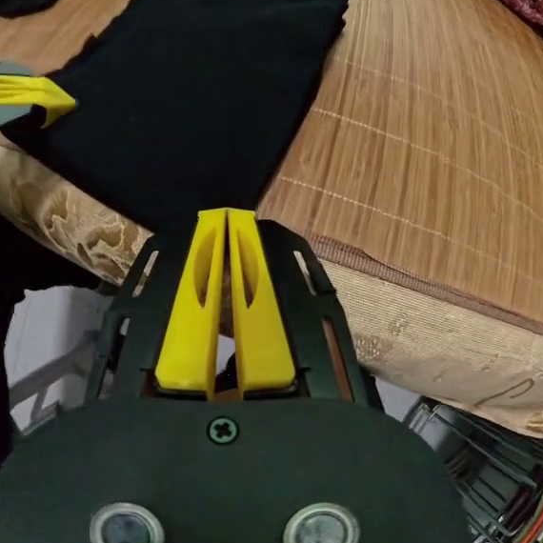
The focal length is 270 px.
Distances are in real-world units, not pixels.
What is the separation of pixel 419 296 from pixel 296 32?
0.25 metres

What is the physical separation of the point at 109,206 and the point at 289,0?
26.6 cm

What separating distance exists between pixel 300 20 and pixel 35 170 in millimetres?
301

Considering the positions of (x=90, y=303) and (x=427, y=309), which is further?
(x=90, y=303)

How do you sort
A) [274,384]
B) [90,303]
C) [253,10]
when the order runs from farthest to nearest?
[90,303] → [253,10] → [274,384]

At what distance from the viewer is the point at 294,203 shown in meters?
0.20

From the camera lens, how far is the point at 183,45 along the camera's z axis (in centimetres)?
17.2

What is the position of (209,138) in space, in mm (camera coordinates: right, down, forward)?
(-44, -97, 175)

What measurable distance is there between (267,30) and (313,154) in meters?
0.12

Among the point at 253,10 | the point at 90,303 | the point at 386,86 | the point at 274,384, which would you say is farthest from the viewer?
the point at 90,303

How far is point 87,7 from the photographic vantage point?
7.62 inches

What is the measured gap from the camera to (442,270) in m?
0.20

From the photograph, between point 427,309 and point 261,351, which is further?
point 427,309

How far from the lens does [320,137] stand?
0.679ft

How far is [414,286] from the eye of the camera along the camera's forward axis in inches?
7.96

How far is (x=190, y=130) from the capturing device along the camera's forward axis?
0.570 ft

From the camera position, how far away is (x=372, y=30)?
0.721 feet

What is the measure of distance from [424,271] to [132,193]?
239mm

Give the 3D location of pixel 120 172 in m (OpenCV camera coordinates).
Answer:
(-0.113, -0.073, 0.170)

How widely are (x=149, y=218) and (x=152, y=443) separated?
0.558 feet

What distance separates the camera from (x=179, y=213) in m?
0.18

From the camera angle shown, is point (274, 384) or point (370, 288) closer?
point (274, 384)

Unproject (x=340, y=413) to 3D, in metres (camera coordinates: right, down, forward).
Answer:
(0.016, 0.032, 0.055)
